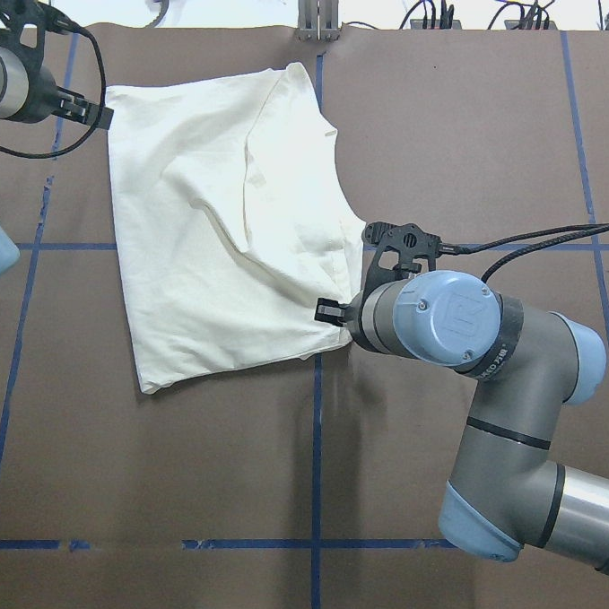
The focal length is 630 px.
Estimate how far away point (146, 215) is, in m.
0.892
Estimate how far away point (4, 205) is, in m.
0.921
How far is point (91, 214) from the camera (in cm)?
91.2
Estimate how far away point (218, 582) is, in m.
0.739
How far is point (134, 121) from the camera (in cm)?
94.7
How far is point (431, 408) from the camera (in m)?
0.819
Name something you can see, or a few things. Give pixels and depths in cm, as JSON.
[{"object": "aluminium frame post", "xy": [317, 20], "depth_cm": 99.0}]
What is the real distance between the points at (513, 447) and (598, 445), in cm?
32.9
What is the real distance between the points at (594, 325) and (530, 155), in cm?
28.5
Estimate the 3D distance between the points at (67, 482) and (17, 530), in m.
0.077
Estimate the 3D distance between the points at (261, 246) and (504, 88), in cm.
48.2
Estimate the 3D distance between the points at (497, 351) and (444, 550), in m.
0.344
